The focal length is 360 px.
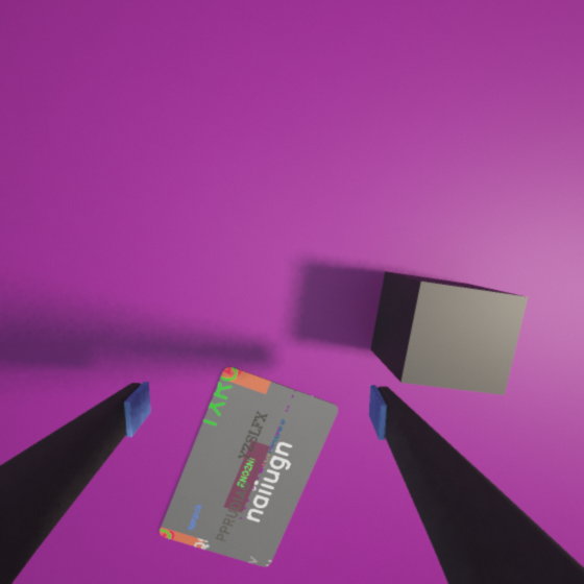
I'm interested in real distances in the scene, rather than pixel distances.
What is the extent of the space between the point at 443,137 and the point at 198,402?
0.496ft

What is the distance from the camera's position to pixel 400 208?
0.497 ft

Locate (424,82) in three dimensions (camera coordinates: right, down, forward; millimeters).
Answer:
(53, -83, 145)

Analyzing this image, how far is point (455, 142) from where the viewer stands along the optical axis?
0.489 feet

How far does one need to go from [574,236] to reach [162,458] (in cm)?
20.5

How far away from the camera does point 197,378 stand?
15.6 cm

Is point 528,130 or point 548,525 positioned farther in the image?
point 548,525

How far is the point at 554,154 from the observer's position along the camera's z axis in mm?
153

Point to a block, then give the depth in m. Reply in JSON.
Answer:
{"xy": [446, 333], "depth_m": 0.122}

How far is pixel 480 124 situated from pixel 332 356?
0.373 ft

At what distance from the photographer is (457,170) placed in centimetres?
15.1

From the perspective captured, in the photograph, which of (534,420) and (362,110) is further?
(534,420)

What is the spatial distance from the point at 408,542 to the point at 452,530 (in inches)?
5.45

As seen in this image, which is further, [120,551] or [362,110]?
[120,551]

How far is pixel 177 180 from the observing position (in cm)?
14.4

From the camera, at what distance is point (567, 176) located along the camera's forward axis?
154 mm

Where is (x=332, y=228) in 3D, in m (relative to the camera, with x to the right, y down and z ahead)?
(0.017, -0.026, 0.151)

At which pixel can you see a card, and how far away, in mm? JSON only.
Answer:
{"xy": [247, 467], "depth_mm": 163}

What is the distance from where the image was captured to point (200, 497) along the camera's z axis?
0.537 feet
